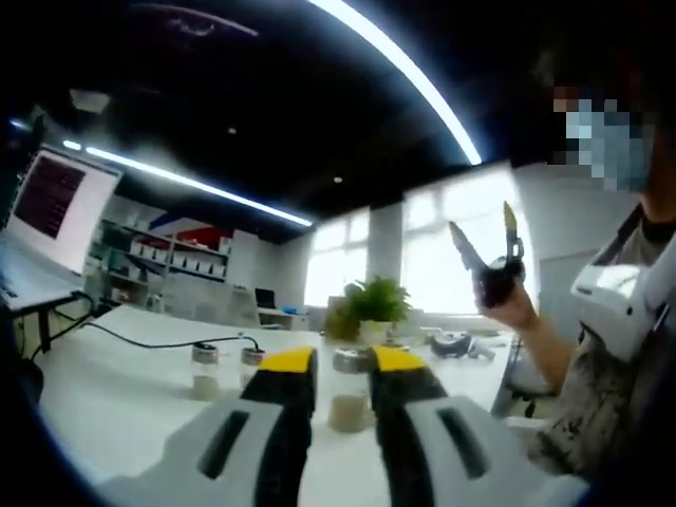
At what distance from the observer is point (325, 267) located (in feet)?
14.268

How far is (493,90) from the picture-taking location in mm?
1377

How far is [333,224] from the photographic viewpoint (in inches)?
178.11

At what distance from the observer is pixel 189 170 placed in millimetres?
3196

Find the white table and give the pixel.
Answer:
(106, 407)

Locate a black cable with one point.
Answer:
(155, 346)

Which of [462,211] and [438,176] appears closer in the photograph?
[462,211]

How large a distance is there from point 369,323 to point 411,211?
8.002 ft

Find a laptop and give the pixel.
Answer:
[47, 207]

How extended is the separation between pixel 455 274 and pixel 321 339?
1911 millimetres

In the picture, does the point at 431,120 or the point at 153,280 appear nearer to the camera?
the point at 431,120

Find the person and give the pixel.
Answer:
(596,407)

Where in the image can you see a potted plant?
(371,303)

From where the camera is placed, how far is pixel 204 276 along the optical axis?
14.102 feet

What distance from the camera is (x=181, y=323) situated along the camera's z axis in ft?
2.515

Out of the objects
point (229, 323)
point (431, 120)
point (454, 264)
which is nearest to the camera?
point (229, 323)

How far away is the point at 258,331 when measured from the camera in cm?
111.0

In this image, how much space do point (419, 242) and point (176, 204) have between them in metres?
5.418

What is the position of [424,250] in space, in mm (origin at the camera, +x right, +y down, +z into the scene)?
(1081, -4, 2798)

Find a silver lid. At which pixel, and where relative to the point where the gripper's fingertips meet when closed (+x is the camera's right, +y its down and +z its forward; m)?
(350, 361), offset (0.012, 0.098, 0.145)

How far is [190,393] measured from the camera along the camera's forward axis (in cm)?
24.0

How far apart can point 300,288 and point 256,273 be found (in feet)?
4.357

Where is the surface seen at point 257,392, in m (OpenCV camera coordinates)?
(-0.032, 0.052, 0.065)
